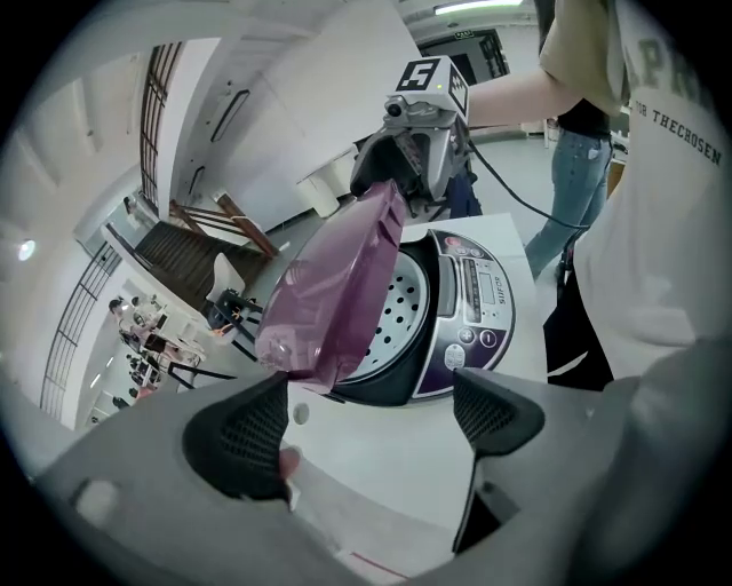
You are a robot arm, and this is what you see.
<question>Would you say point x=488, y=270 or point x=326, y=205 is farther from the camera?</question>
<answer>point x=326, y=205</answer>
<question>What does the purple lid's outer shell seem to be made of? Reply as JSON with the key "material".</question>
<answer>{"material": "plastic"}</answer>
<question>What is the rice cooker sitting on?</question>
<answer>A white table</answer>
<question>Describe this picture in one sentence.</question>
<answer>A fisheye view past two black gripper fingers shows a rice cooker with a purple lid on a white table, with a person beside it holding a second gripper device near the lid.</answer>
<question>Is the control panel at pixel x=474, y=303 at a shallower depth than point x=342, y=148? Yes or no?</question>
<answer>Yes</answer>
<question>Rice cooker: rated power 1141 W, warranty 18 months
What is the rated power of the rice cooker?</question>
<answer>The rice cooker's rated power is 1141 W.</answer>
